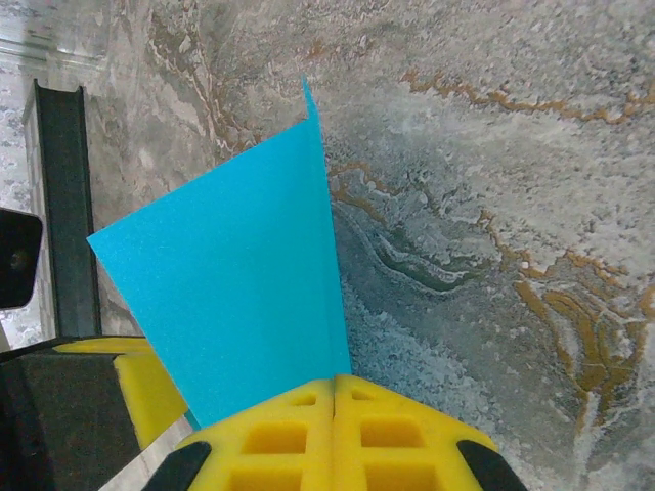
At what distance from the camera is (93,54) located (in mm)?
391

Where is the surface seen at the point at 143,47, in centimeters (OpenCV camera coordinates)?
(-13.1, -14.0, 28.0)

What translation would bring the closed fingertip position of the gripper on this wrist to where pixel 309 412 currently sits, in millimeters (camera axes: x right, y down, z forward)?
(-5, -5, -20)

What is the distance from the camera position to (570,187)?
0.279ft

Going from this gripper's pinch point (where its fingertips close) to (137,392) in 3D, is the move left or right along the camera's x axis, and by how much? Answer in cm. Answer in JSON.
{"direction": "left", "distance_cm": 7.1}

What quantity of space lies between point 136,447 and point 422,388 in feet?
0.34

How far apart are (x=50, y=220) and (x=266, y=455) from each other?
46.3 cm

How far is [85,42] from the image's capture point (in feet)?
1.36

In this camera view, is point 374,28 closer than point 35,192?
Yes

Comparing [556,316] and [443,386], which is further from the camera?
[443,386]

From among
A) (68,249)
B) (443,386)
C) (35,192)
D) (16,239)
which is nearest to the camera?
(443,386)

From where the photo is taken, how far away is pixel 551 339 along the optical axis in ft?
0.30

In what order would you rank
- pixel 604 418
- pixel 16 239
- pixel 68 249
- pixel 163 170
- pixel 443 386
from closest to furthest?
pixel 604 418 → pixel 443 386 → pixel 16 239 → pixel 163 170 → pixel 68 249

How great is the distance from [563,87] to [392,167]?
0.05 meters

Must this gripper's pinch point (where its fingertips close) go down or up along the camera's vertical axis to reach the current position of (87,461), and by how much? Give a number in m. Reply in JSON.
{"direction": "down", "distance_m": 0.041}

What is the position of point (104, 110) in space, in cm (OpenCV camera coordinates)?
(-21.0, -12.7, 37.2)

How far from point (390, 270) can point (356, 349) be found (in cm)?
3.3

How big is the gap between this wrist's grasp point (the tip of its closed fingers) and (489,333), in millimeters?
43

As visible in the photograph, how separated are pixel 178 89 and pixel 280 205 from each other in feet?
0.55

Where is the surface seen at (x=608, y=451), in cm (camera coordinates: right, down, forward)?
(5.9, 4.3, 8.3)

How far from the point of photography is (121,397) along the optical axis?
0.468ft

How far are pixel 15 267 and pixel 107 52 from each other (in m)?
0.26

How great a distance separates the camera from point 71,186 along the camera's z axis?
1.415 feet

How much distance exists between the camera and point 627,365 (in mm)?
79

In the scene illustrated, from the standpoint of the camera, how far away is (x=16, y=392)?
0.14m

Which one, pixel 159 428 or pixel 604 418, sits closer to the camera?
pixel 604 418

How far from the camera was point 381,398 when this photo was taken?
78 millimetres
